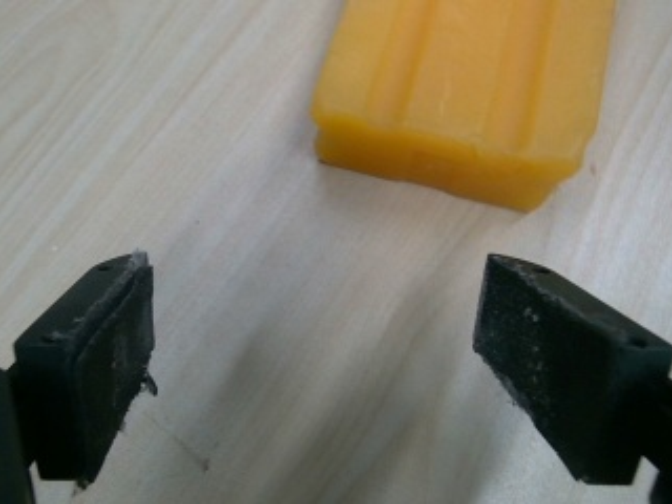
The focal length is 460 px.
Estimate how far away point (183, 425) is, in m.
0.130
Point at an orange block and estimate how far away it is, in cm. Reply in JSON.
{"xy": [465, 89], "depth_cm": 11.9}
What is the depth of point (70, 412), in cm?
6.6
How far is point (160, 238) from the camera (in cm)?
14.9
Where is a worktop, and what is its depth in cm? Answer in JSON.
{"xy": [40, 127], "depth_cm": 17.0}
